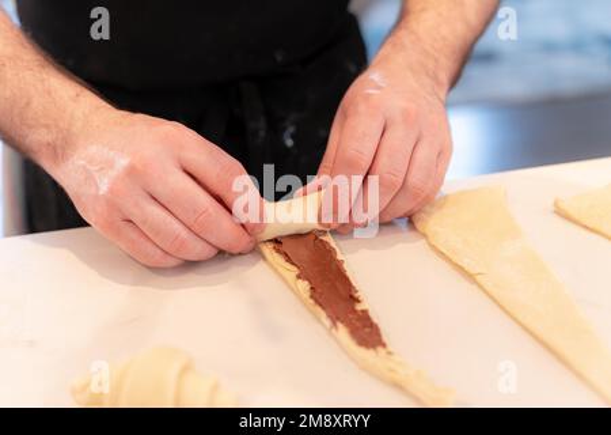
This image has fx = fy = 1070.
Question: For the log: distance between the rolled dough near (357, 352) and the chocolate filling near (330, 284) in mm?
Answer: 57

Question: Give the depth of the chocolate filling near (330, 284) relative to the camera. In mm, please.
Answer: 598

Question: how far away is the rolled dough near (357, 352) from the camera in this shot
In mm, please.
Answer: 553

